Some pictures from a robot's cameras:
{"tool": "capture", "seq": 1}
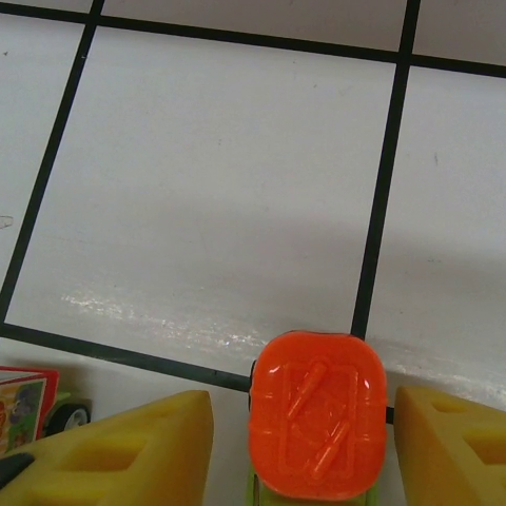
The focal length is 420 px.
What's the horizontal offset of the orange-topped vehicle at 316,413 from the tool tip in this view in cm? 0.2 cm right
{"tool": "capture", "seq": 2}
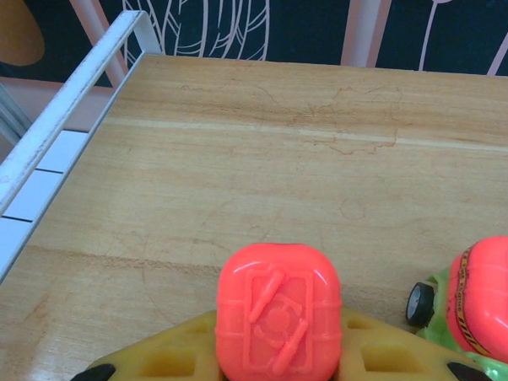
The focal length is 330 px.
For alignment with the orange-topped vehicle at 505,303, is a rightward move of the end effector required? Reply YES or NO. YES
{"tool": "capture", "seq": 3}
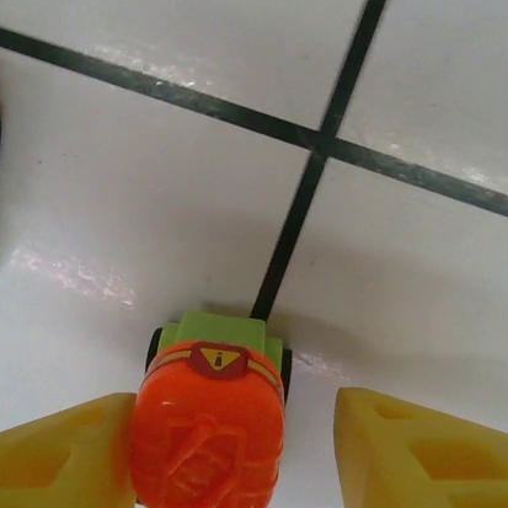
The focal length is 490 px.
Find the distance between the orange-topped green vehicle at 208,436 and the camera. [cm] roughly 7.7 cm
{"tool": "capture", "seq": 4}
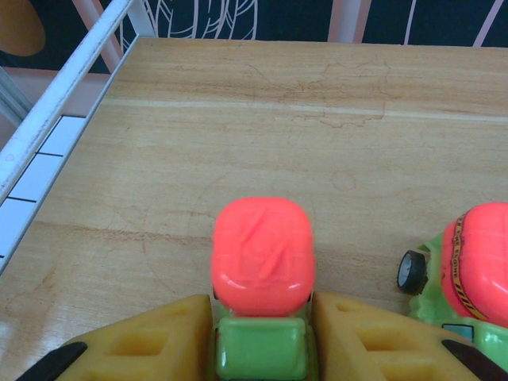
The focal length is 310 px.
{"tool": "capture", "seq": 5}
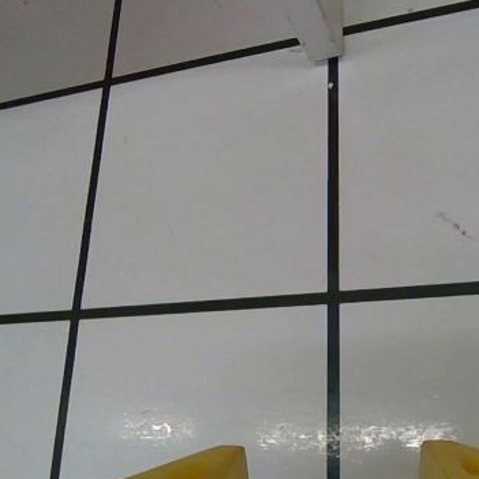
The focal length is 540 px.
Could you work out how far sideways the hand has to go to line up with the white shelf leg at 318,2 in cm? 0.3 cm left
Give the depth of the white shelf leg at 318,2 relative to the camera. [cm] roughly 16.8 cm
